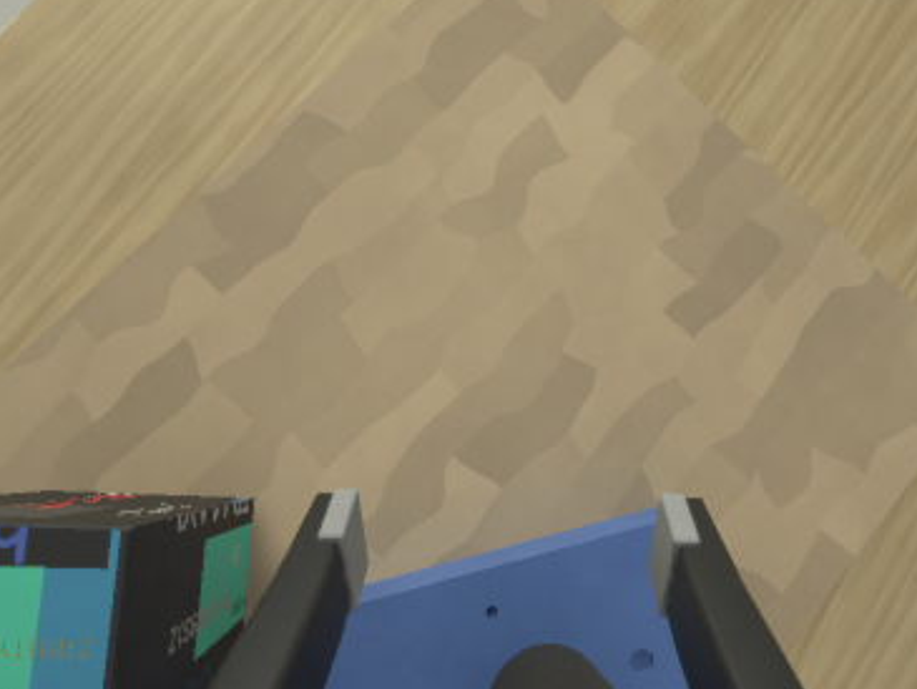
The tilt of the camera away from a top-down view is 11°.
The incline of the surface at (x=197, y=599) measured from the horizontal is 90°.
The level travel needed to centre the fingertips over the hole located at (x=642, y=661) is 77 mm.
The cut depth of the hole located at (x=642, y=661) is 3 mm.
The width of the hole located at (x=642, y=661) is 8 mm.
